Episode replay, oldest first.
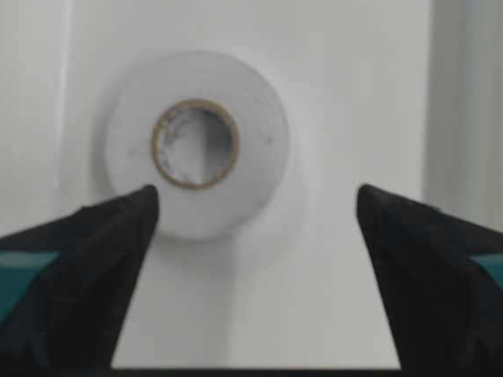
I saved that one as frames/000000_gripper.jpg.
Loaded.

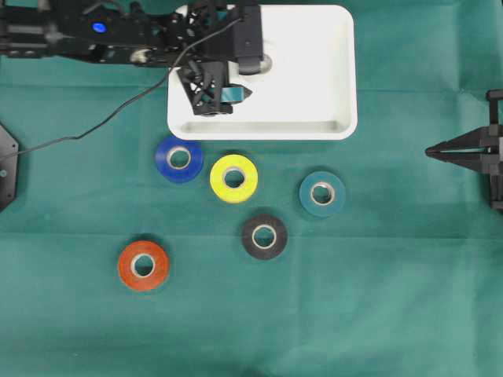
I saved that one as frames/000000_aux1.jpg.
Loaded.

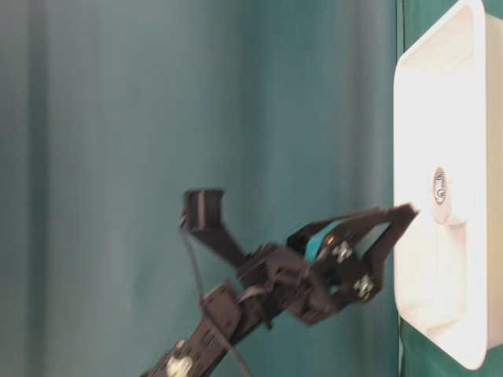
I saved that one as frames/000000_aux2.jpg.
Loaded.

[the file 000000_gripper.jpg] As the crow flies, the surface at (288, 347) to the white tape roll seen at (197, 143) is 92 mm.
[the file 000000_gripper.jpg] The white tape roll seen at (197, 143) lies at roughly 237 mm from the camera.
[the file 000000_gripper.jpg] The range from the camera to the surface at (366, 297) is 229 mm.
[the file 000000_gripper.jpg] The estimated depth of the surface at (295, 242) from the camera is 234 mm.
